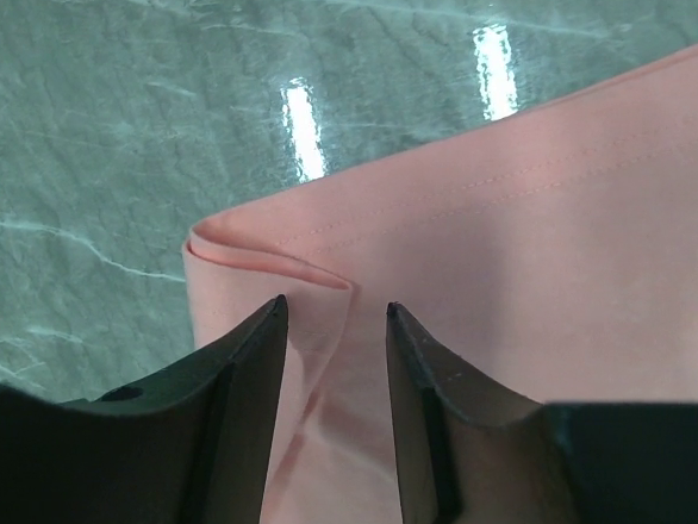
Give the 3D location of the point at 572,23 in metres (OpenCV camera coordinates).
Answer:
(0.065, -0.069, 0.132)

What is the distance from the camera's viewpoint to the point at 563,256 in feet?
0.475

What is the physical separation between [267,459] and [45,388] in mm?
140

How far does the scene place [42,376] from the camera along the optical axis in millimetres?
202

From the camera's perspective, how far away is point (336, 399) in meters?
0.174

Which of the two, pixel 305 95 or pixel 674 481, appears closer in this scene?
pixel 674 481

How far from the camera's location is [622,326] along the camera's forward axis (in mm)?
146

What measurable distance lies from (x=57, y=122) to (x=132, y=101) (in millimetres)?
34

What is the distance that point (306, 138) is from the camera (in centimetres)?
15.6

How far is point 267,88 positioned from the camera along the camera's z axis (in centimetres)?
15.5

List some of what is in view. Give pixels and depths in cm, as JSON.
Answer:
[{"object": "pink cloth", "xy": [547, 205], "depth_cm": 14.3}]

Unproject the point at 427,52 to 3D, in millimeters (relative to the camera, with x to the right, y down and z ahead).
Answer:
(24, -64, 142)

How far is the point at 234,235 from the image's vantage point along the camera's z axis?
0.543 feet

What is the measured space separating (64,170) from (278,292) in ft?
0.318

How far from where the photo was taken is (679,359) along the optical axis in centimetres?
14.4

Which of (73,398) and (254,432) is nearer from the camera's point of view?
(254,432)

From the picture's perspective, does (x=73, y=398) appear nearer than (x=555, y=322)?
No
